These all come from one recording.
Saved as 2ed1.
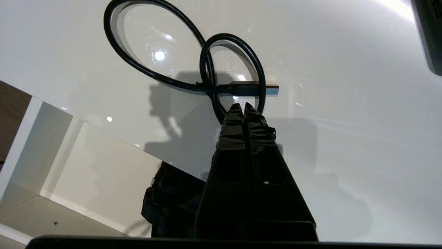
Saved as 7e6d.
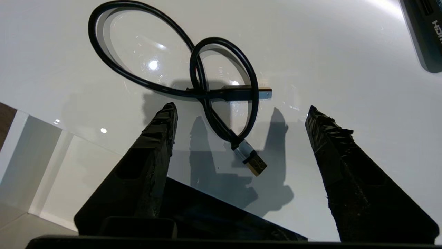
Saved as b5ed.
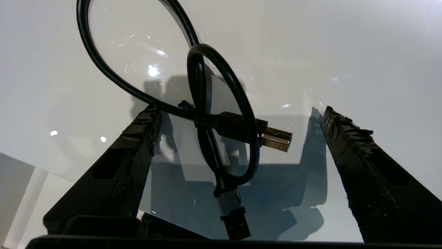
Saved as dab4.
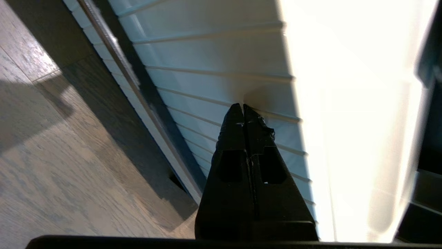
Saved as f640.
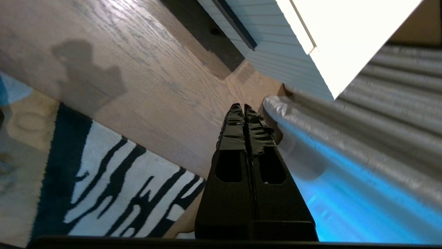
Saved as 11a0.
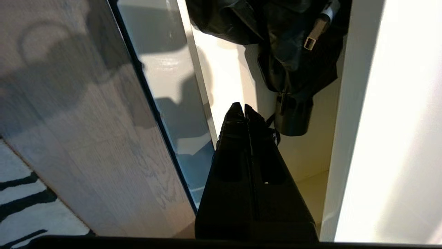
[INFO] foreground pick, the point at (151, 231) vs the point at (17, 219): point at (17, 219)
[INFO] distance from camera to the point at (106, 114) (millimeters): 507
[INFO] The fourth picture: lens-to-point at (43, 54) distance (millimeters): 373
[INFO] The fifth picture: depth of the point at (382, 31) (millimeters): 422
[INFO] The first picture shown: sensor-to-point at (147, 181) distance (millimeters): 317
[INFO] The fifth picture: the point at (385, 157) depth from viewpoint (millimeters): 544
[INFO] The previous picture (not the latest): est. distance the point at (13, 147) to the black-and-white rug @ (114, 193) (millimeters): 307
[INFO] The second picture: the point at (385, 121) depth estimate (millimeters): 176
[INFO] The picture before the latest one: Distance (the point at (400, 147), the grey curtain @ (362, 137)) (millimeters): 87
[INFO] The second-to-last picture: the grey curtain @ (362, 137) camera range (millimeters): 619
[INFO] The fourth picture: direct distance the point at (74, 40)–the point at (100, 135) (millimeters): 182
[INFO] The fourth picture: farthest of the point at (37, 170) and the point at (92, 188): point at (92, 188)
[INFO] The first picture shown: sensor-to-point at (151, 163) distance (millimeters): 312
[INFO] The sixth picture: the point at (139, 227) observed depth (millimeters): 711
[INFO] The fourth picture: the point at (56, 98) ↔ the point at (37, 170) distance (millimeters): 133
